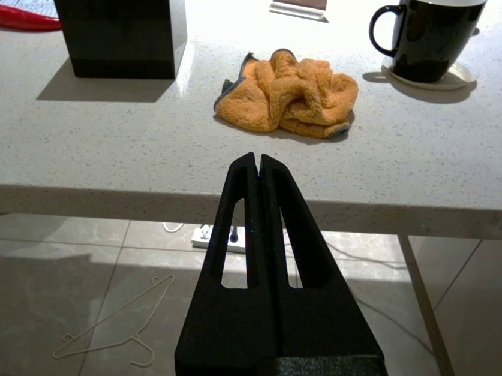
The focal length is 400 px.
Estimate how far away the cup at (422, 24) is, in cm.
47.4
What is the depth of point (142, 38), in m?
0.47
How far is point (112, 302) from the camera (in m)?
1.24
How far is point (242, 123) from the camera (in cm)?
41.8
